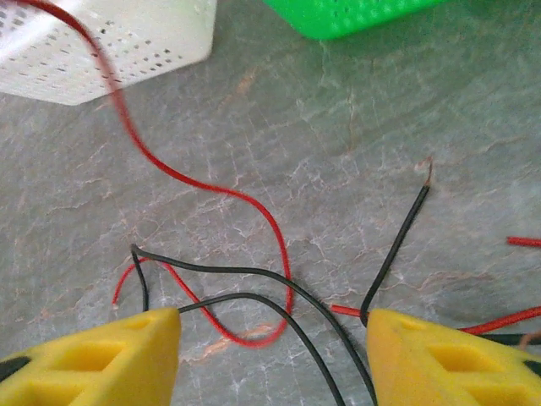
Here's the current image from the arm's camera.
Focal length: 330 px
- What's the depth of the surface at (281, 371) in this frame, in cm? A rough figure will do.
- about 18 cm
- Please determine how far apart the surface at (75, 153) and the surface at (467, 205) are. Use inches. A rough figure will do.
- about 14 in
